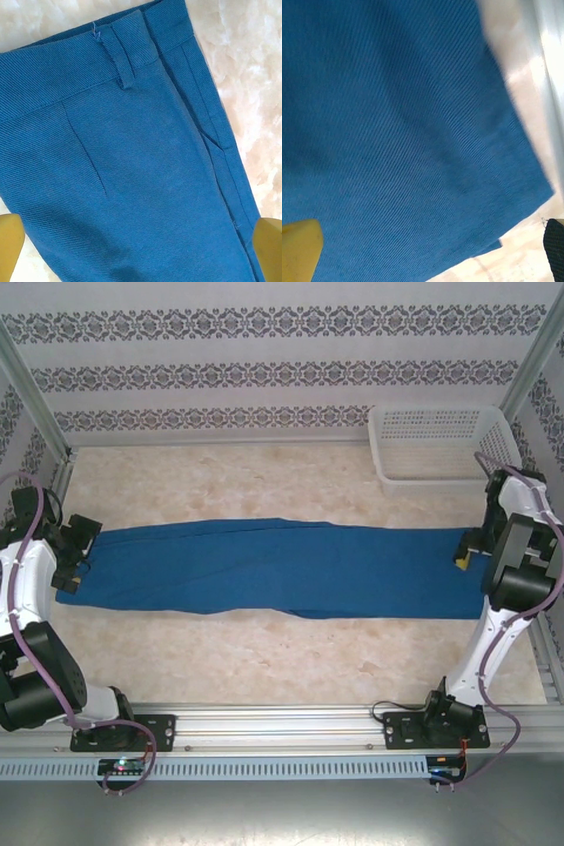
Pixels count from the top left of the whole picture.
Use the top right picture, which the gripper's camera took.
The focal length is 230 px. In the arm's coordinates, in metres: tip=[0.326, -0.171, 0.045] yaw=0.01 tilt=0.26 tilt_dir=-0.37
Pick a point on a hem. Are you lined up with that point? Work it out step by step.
Hem: at (522, 176)
Going straight down, the gripper lands at: (418, 176)
Offset right in the image ≈ 0.066 m
Offset up in the image ≈ -0.014 m
Image right, in the arm's axes = (cos(yaw), sin(yaw)) = (cos(0.01), sin(0.01)) = (1.000, 0.010)
Image up, in the arm's axes = (-sin(yaw), cos(yaw)) = (-0.010, 1.000)
Move = offset right * image right + offset up * image up = 0.066 * (1.000, 0.010) + (-0.014) * (-0.010, 1.000) = (0.066, -0.013) m
Target = tip + move = (0.326, -0.171) + (0.066, -0.013) = (0.392, -0.184) m
Length of the move = sqrt(0.066^2 + (-0.013)^2) = 0.067 m
Lined up (within 0.02 m)? 0.067 >= 0.02, so no
